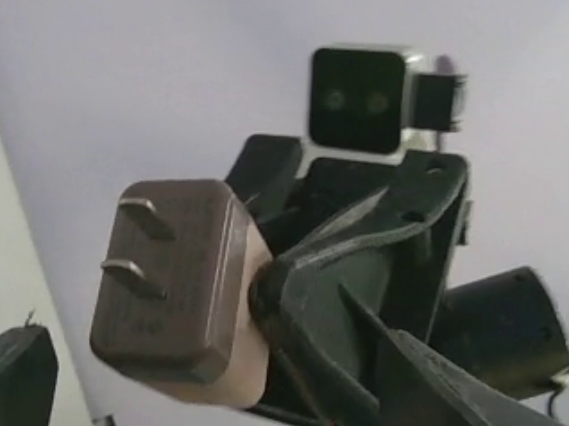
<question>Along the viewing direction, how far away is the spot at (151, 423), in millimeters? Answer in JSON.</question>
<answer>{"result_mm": 800}</answer>
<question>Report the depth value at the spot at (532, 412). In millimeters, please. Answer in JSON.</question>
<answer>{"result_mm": 96}</answer>
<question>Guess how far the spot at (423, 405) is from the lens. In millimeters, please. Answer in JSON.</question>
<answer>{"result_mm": 108}</answer>
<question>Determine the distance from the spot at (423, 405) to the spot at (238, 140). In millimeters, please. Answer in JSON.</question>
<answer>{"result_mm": 686}</answer>
